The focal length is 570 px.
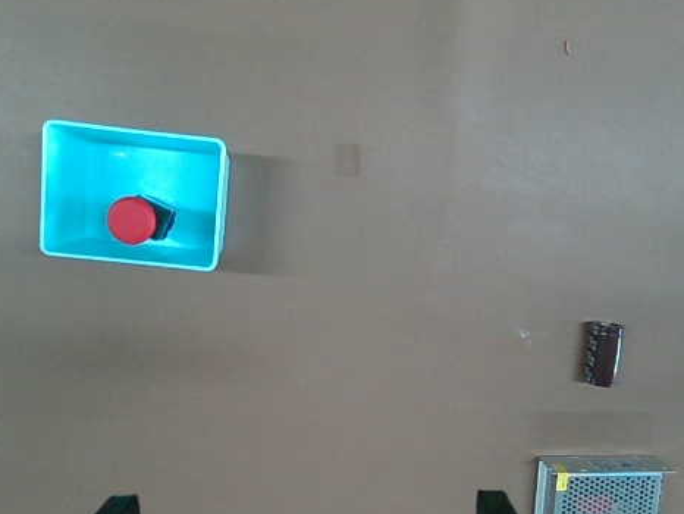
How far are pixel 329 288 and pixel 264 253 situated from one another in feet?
0.23

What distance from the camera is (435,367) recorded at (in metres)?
0.57

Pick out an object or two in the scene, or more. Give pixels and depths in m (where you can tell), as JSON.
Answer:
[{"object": "cyan bin", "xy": [209, 213]}, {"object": "red cap", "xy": [132, 222], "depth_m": 0.457}]

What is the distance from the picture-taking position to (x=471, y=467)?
579mm

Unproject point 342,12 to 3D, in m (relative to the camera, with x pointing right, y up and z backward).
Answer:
(0.001, 0.221, -0.527)

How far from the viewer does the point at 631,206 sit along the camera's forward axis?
558mm

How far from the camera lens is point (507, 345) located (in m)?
0.57

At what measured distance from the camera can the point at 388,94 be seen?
0.54m

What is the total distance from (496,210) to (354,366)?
206 mm

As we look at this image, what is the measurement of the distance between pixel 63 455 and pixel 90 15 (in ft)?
1.37

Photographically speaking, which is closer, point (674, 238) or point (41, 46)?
point (41, 46)

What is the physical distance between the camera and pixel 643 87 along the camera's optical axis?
546mm

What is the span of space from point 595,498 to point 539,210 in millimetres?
297

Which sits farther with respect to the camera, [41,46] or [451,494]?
[451,494]

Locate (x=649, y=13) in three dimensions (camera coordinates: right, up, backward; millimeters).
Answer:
(288, 227, -539)

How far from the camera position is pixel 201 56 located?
1.725ft

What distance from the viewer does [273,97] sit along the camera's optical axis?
0.53 m
